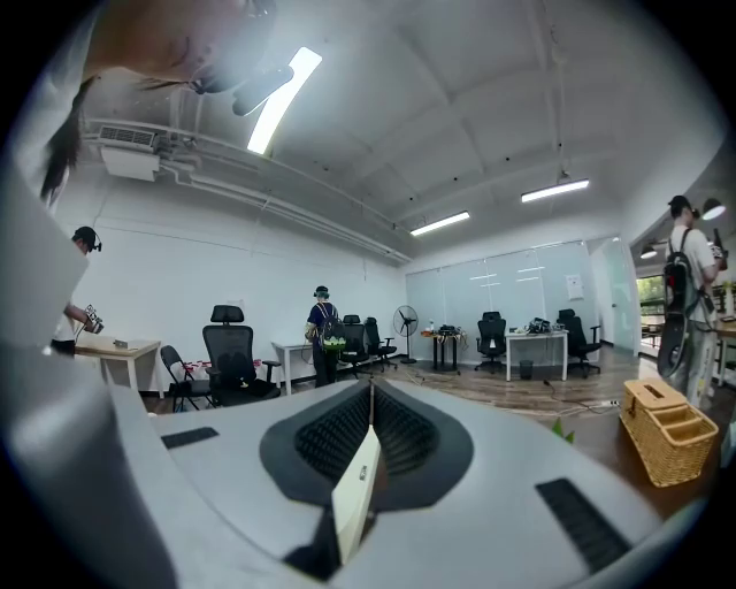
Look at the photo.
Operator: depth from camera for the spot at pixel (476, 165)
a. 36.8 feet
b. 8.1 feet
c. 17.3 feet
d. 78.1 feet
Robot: b. 8.1 feet
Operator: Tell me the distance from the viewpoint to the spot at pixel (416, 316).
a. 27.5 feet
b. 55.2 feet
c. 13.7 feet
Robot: c. 13.7 feet
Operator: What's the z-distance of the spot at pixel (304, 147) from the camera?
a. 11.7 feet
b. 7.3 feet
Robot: b. 7.3 feet
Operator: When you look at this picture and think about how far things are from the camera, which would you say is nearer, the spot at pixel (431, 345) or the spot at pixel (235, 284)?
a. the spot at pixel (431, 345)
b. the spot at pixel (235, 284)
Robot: b. the spot at pixel (235, 284)
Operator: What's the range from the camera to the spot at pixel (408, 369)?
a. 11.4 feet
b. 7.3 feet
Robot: a. 11.4 feet
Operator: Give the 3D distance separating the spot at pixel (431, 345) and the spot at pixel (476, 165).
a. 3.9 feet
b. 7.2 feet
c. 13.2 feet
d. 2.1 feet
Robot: c. 13.2 feet
